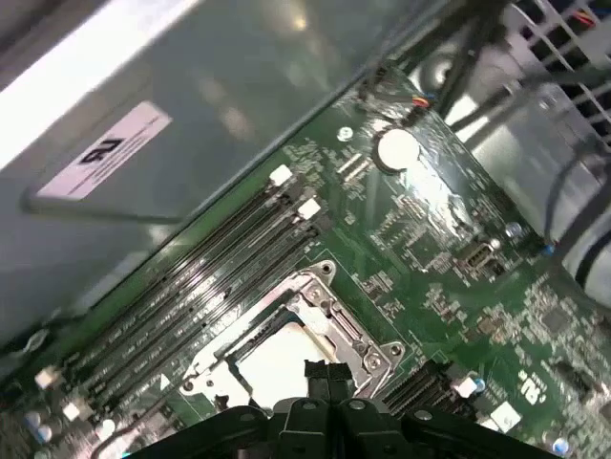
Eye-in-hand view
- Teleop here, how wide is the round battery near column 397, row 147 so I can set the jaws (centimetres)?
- About 2.3 centimetres.
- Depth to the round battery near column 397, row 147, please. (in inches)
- 7.5 inches, roughly.
